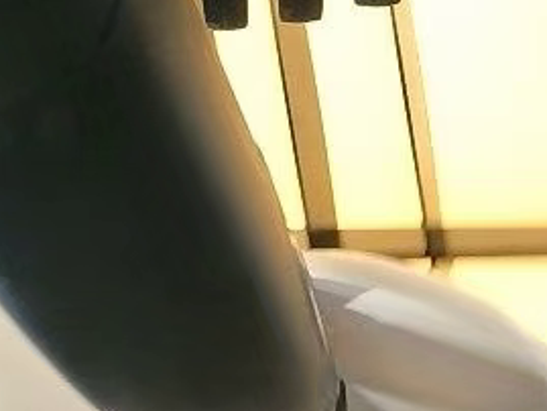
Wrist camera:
- I need the actual distance from the spot at <271, 379> to the spot at <497, 326>, not the on-screen one. Tell me briefly.
- Looks like 23.5 cm.
- Estimate the distance between the camera and the spot at <15, 253>. Tell me briefly.
- Looks like 6.6 cm.
- Quick one: depth of the spot at <515, 409>? Answer in a sentence.
- That's 28.6 cm.
- Is the spot at <271, 379> more remote from the camera than the spot at <497, 96>? Write 1 for yes and 0 for no.
- 0
- For this image, determine the depth of the spot at <497, 326>. Tell me briefly.
- Around 29.5 cm.
- How far from the camera would you say the spot at <242, 173> is? Answer in a sentence.
- The camera is 7.5 cm from the spot at <242, 173>.
